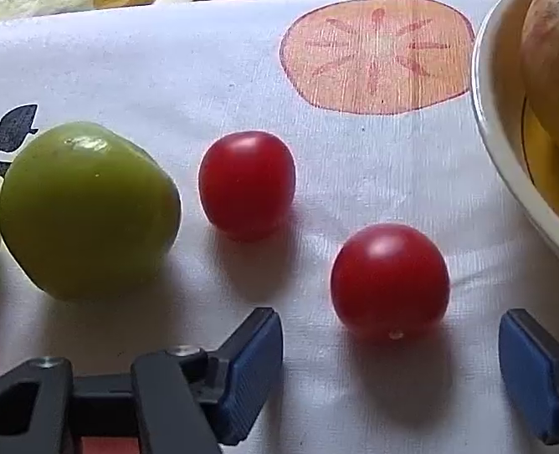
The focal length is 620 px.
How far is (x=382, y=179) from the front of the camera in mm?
206

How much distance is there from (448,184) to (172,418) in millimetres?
144

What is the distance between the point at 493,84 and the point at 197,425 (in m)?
0.144

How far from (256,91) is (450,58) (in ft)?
0.261

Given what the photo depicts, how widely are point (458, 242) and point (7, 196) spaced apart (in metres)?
0.136

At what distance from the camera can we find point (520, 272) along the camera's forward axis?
0.176 metres

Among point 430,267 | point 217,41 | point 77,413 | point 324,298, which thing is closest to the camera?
point 77,413

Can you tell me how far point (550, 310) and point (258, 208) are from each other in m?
0.091

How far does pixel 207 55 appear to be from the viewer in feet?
0.864

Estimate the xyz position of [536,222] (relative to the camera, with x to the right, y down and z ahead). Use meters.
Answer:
(0.063, 0.000, 0.145)

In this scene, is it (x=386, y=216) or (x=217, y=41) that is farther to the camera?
(x=217, y=41)

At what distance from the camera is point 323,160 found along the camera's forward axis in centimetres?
21.5

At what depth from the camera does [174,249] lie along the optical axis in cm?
20.1

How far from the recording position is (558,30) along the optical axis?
0.512ft

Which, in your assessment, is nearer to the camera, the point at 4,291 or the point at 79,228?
the point at 79,228

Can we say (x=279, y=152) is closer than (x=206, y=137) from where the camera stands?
Yes

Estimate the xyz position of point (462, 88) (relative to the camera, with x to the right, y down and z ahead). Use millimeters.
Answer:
(70, -53, 229)

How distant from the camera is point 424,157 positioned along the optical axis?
0.209 meters

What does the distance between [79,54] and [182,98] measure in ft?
0.235

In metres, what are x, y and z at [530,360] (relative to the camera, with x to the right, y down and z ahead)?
(0.046, 0.026, 0.109)

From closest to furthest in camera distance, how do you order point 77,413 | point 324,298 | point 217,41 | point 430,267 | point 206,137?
point 77,413 → point 430,267 → point 324,298 → point 206,137 → point 217,41

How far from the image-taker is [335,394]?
164 mm

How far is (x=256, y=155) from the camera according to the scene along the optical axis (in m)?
0.189
